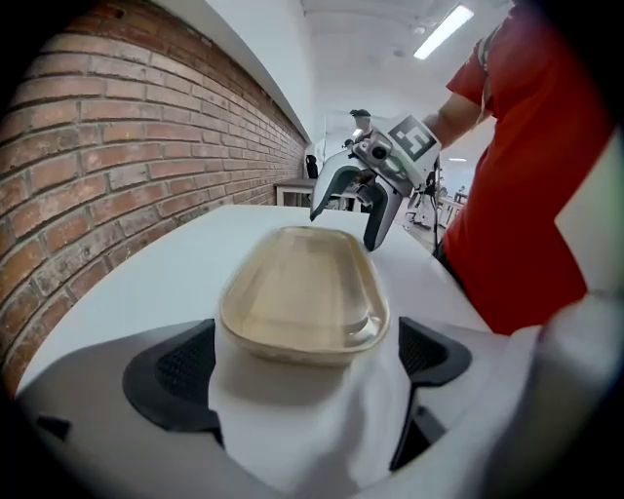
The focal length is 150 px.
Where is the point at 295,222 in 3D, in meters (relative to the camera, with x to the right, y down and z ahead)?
(-0.044, -0.072, 0.374)

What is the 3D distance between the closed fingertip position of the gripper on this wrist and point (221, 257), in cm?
19.5

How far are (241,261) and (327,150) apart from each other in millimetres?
3942

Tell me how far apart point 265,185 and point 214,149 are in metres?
0.609

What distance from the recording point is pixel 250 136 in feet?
2.404

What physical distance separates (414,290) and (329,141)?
3967mm

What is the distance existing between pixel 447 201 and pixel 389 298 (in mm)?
3871

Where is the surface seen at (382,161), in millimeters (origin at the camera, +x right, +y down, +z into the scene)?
(94, -120, 169)

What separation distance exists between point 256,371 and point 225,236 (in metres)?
0.271

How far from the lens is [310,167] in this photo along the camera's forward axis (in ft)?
8.026

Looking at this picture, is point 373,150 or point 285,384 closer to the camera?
point 285,384

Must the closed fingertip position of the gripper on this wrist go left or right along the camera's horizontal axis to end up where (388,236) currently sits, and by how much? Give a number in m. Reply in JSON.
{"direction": "right", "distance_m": 0.174}

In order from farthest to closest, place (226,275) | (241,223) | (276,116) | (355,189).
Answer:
(276,116) > (241,223) > (355,189) > (226,275)

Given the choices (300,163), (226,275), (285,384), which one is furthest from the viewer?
(300,163)

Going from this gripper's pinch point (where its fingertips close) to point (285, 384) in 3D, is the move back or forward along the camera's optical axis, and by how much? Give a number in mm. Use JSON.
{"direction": "back", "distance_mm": 27}

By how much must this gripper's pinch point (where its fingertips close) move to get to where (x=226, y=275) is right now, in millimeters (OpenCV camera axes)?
(-126, -19, 74)

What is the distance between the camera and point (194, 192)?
0.444 meters

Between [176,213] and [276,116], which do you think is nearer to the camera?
[176,213]

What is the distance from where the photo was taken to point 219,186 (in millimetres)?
584

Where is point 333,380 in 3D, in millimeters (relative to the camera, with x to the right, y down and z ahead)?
(15, 95, 87)

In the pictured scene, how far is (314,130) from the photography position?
7.557ft

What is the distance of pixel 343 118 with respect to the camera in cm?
264.5

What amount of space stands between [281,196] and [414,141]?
4.148 ft

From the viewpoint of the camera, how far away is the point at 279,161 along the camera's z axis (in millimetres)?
1316

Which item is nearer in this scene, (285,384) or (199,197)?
(285,384)

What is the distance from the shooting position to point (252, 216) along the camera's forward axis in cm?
40.3

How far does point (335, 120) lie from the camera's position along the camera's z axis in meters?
2.704
